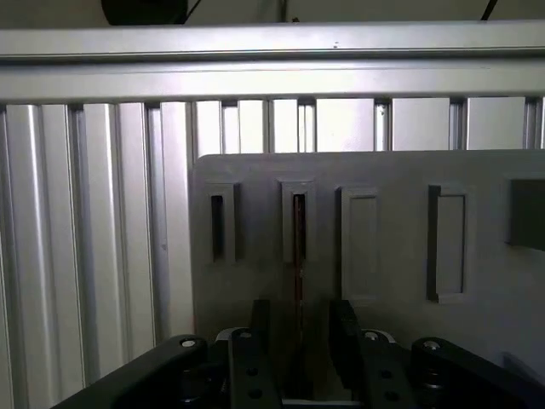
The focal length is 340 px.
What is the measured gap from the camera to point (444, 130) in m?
0.173

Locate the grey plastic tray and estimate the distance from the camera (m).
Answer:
(392, 170), 0.165 m

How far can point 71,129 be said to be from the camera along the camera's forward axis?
17.5cm

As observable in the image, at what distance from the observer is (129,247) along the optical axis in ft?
0.584

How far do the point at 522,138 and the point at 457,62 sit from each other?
52mm

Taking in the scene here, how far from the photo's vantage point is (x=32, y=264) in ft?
0.584

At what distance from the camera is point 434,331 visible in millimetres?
173

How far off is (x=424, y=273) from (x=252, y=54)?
5.59 inches

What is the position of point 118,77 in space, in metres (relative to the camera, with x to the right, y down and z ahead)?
(-0.079, -0.067, 0.171)

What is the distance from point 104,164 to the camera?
175 mm

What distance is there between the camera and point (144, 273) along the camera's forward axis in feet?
0.588

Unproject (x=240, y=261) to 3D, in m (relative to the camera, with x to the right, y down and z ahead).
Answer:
(-0.016, 0.027, 0.169)

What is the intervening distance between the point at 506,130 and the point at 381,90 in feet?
0.225

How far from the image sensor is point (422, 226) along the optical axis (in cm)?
16.8

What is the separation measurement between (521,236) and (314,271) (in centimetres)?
10.5
